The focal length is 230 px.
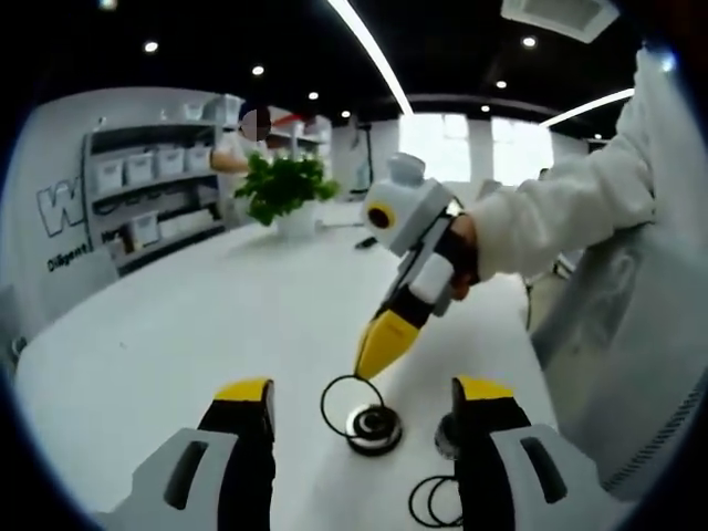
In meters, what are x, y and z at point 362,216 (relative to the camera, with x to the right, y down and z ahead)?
(0.003, -0.053, 0.222)

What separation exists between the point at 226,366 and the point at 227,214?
2.14m

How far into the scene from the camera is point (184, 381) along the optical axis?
0.645 ft

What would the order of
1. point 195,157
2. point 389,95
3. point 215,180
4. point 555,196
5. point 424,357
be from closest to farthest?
point 555,196 → point 424,357 → point 195,157 → point 215,180 → point 389,95

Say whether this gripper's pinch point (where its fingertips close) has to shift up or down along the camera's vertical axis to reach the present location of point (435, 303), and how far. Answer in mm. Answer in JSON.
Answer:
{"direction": "up", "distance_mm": 37}

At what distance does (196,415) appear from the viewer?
0.16m

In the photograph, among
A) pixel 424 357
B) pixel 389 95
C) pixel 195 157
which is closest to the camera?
pixel 424 357

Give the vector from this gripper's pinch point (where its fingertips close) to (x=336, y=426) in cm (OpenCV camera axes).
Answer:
(-2.2, 7.0, 5.0)

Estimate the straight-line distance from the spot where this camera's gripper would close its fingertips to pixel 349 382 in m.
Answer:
0.11

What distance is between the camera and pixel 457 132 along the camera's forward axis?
415.6 cm

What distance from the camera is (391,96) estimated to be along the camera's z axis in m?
3.78

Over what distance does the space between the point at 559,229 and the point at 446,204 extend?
0.12 metres

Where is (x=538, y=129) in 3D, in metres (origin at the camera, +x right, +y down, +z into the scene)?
(4.008, -3.186, 3.399)

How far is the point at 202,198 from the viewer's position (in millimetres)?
2240

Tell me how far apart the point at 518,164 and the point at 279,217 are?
5.38 metres

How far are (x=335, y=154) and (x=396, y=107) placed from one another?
1807 millimetres

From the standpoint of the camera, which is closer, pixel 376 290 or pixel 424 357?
pixel 424 357

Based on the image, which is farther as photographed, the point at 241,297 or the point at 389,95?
the point at 389,95

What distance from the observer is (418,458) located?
131 millimetres

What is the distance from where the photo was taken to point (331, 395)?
0.20 meters

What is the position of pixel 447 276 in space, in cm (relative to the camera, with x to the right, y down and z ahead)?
(6.1, 0.3, 15.5)

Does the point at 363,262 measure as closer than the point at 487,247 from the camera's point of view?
No

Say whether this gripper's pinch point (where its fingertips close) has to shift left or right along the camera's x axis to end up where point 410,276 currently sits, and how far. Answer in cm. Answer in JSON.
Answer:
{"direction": "right", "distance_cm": 3.3}

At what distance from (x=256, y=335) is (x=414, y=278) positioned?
0.23 metres

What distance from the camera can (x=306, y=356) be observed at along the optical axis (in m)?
0.25

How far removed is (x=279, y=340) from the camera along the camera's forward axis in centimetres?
28.1

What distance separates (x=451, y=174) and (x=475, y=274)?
16.868ft
